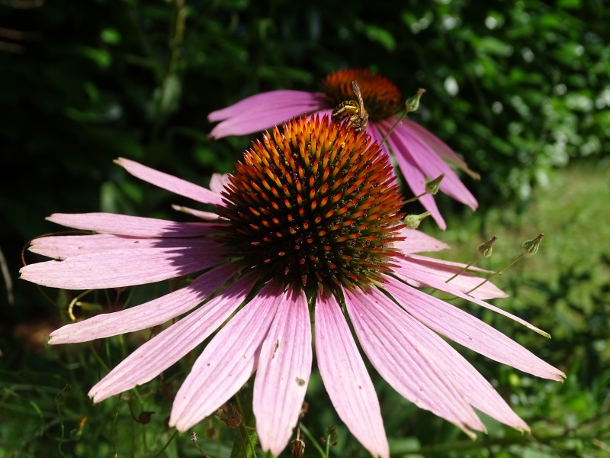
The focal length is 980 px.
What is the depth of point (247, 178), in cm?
19.7
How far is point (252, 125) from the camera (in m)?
0.23
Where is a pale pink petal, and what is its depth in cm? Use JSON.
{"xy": [125, 266], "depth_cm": 18.8}
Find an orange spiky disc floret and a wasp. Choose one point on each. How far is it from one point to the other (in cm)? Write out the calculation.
Orange spiky disc floret: pixel (313, 206), depth ≈ 19.0 cm
Wasp: pixel (352, 110), depth ≈ 19.8 cm
Offset in the image plane ≈ 2.1 cm
Depth offset = 19.8 − 19.0 = 0.8 cm
Straight-line distance = √(offset in the image plane² + depth offset²) = √(2.1² + 0.8²) = 2.2 cm
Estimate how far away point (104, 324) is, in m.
0.17
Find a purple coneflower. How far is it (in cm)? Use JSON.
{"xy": [381, 122], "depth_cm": 24.0}
